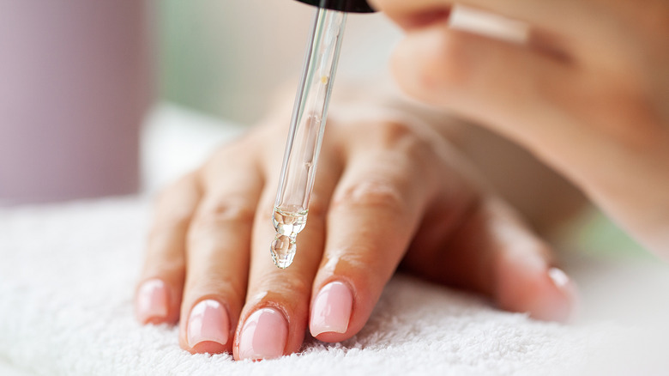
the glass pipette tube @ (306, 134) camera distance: 20.2 cm
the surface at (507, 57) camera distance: 21.7 cm
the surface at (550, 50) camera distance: 21.9 cm
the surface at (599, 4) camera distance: 19.9 cm
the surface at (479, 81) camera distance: 22.0 cm
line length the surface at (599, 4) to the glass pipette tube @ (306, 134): 6.8 cm
